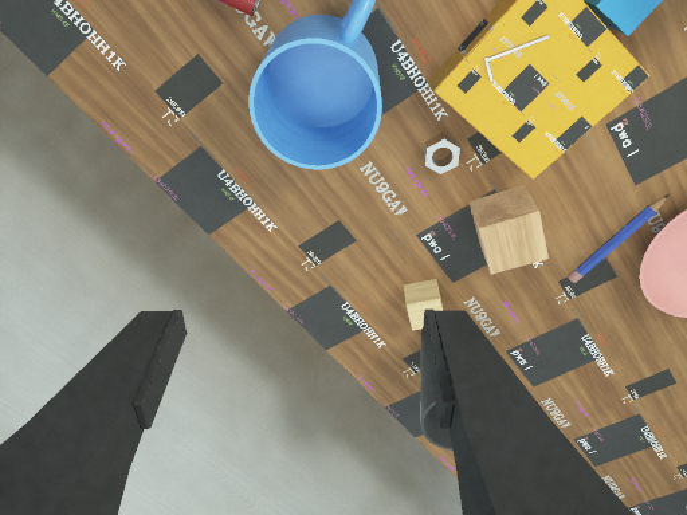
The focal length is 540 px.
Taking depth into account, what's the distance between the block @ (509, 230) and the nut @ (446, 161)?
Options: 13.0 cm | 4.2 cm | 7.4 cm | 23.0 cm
7.4 cm

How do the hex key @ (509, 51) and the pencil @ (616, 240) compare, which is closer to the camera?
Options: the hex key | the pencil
the hex key

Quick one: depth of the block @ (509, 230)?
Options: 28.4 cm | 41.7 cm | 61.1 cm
41.7 cm

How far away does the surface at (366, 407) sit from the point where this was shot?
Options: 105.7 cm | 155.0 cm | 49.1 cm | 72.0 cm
105.7 cm

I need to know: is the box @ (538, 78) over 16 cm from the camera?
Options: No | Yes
Yes

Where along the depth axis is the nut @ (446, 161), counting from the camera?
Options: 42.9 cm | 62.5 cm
42.9 cm

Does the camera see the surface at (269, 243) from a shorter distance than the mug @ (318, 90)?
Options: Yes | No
No

